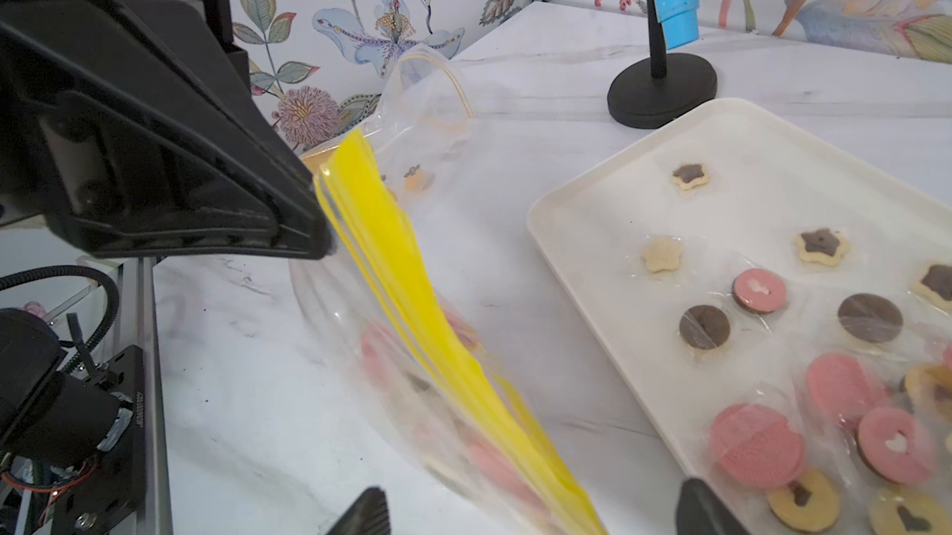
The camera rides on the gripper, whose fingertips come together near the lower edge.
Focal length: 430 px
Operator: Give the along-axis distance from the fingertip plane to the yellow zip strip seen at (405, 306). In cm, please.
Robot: 2.1 centimeters
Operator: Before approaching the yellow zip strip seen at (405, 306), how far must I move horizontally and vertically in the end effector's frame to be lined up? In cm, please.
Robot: 2.8 centimeters left and 3.9 centimeters up
